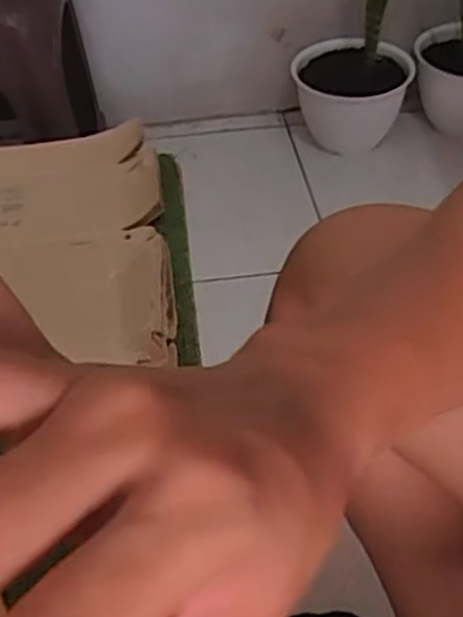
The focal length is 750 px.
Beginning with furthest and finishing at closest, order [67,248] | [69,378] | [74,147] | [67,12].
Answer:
[67,12], [74,147], [67,248], [69,378]

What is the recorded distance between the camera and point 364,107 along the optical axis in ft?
4.200

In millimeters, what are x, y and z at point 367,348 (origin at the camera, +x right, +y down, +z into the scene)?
(47, 14, 264)

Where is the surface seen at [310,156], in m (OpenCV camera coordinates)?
(0.155, -0.297, 1.459)

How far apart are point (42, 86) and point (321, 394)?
3.348ft

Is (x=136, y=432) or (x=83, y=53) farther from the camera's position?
(x=83, y=53)

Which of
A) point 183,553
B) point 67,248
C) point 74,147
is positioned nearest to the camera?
point 183,553

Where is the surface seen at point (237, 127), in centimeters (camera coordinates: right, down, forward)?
(1.2, -36.0, 147.5)

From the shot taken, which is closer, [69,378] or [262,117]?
[69,378]

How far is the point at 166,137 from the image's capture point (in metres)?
1.460

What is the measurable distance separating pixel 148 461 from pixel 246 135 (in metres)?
1.353

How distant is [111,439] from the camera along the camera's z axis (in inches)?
6.44

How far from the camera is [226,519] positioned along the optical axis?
0.160 m

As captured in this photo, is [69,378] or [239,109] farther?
[239,109]

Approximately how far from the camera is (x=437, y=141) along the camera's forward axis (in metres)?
1.374

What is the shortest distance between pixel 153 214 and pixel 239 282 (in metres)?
0.611

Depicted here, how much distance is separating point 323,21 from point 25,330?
1.380 metres

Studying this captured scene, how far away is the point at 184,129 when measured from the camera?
4.825 ft

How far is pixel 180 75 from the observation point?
1.386 m

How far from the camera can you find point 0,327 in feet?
0.634

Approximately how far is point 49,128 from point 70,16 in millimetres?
201

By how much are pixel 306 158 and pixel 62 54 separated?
0.525 metres

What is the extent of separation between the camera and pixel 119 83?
52.12 inches
